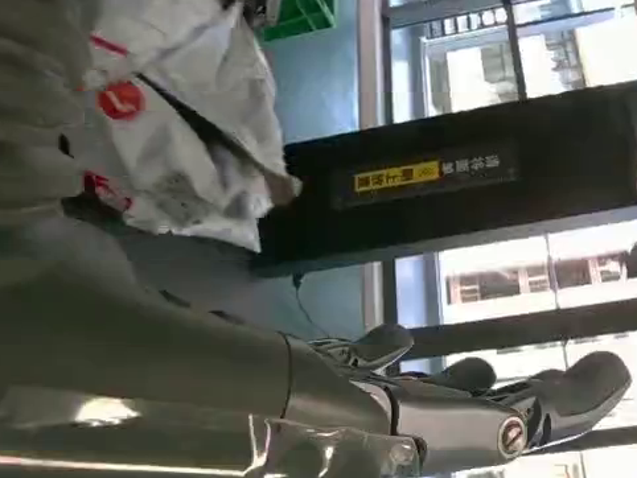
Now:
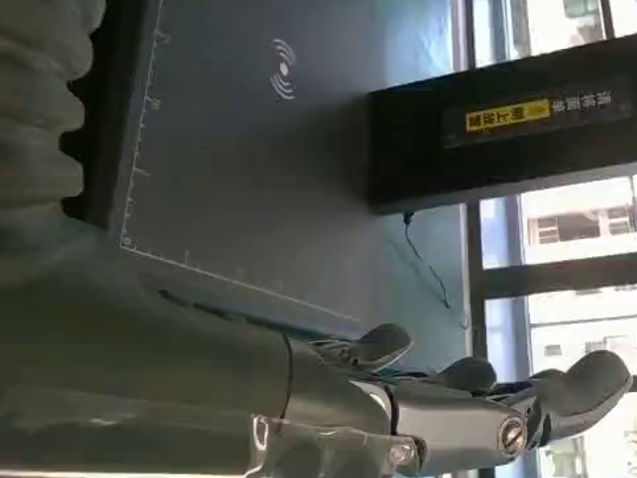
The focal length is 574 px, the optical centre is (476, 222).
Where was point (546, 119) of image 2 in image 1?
[435, 181]
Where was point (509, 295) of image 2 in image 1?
[427, 355]
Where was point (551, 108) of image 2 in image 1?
[440, 170]
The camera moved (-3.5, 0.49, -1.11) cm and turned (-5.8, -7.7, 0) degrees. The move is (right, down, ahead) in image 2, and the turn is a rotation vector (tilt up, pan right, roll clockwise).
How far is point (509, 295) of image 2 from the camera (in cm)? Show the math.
Same point in image 1: (427, 355)
Lens distortion: small
With the camera's turn undone = (427, 355) rotated by (5.8, 7.7, 0) degrees = (505, 295)
Shift in x = 505 - 509 = -4 px, too small to triangulate
Depth ≈ 331.3 cm
